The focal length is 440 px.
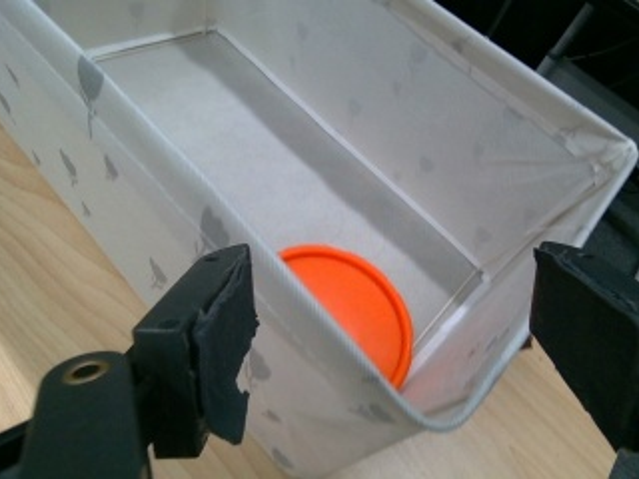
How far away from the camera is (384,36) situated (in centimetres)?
40.0

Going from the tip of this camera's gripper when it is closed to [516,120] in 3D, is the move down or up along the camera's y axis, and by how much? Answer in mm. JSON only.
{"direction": "up", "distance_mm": 105}

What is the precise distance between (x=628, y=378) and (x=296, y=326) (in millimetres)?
121

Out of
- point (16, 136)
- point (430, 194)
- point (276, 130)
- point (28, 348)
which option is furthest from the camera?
point (276, 130)

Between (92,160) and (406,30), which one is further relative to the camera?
(406,30)

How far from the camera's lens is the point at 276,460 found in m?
0.298

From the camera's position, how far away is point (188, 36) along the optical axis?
53.9 centimetres

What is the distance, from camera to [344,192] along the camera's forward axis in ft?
1.495

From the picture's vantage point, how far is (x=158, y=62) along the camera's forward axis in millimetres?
501

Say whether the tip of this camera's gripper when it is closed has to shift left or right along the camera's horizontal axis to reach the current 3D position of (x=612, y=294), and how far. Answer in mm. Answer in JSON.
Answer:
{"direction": "right", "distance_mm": 32}

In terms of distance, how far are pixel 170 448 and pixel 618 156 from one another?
1.122 feet

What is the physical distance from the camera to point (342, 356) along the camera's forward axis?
0.158m

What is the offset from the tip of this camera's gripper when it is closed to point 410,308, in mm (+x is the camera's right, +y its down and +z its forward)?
(65, 57, 284)

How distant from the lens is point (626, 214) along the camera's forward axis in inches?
64.71

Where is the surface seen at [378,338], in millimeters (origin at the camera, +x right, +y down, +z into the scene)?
(49, 81, 355)

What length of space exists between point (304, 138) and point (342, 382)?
0.362m

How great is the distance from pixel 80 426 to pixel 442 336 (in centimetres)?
36.5

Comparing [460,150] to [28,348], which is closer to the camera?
[28,348]

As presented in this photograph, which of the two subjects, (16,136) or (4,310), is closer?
(4,310)

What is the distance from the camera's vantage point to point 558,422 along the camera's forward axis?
364 millimetres

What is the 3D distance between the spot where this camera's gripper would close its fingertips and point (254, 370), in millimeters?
141

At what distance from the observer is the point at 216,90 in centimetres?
49.8

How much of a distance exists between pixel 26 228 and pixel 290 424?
27.0cm

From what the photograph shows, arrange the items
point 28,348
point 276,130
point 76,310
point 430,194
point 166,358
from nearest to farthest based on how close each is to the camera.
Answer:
point 166,358
point 28,348
point 76,310
point 430,194
point 276,130

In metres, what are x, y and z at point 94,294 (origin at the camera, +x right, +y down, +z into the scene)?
(-0.168, 0.041, 0.343)

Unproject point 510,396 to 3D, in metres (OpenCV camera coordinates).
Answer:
(0.169, 0.139, 0.370)
